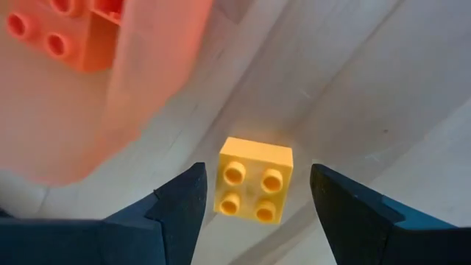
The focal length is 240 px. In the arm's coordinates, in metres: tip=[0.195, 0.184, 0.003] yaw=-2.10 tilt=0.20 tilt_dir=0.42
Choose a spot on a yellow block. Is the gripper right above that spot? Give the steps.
Yellow block: at (253, 180)
Spot straight below the gripper: (259, 176)
Gap right in the picture ≈ -0.002 m
Gap up in the picture ≈ 0.002 m
Picture right, in the arm's axes = (cos(yaw), sin(yaw)) = (cos(-2.10), sin(-2.10)) = (-0.505, -0.863)
Picture up, in the arm's axes = (-sin(yaw), cos(yaw)) = (0.863, -0.505)
Move = gap right · picture right + gap up · picture up = -0.002 · (-0.505, -0.863) + 0.002 · (0.863, -0.505) = (0.003, 0.001) m
New position = tip + move = (0.195, 0.184) + (0.003, 0.001) = (0.198, 0.185) m
Distance to move = √(0.003² + 0.001²) = 0.003 m
Lined up (within 0.02 m)? 0.003 < 0.02, so yes
